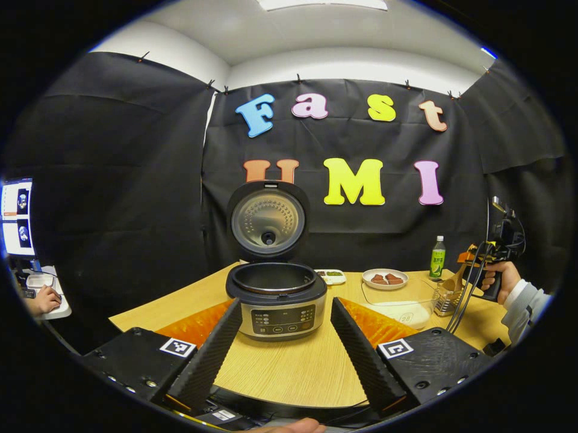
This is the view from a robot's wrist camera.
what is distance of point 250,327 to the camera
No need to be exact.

About 292 mm

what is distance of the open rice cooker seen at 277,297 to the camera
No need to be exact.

About 304 mm

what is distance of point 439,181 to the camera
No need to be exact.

About 811 mm

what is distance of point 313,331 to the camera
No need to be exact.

About 343 mm

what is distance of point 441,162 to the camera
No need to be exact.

About 796 mm

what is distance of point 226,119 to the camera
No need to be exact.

About 1034 mm

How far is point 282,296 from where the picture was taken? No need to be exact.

About 308 mm

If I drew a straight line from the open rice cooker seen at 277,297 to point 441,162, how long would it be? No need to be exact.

About 1130 mm

